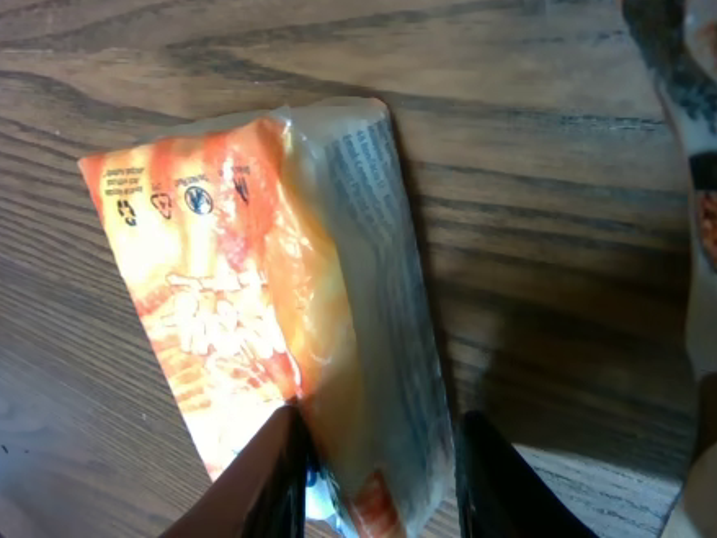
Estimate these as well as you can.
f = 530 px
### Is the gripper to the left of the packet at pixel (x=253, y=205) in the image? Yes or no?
no

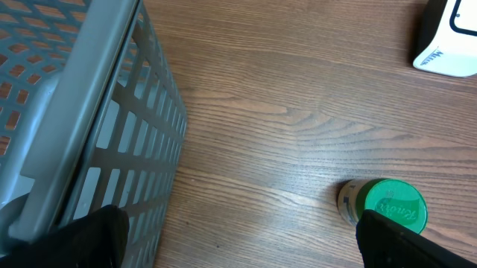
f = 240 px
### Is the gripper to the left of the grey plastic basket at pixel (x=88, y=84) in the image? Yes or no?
no

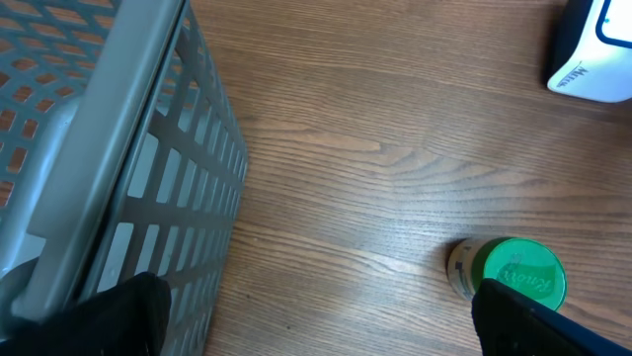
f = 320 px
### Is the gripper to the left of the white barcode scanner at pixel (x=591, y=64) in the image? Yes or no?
yes

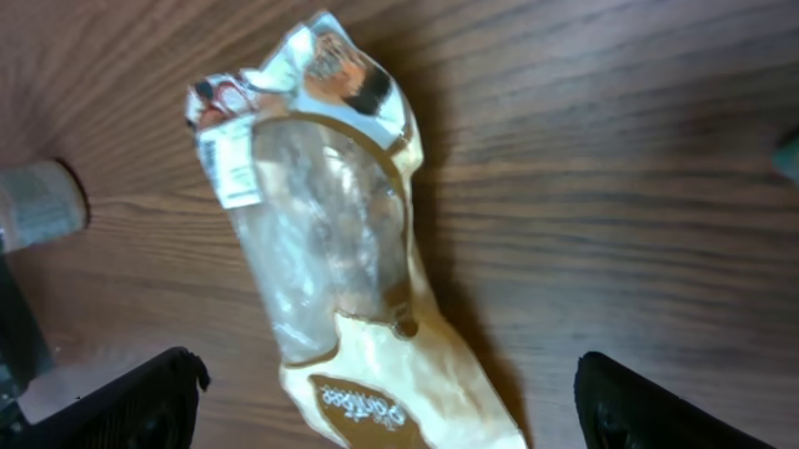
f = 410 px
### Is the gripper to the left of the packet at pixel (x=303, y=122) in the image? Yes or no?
no

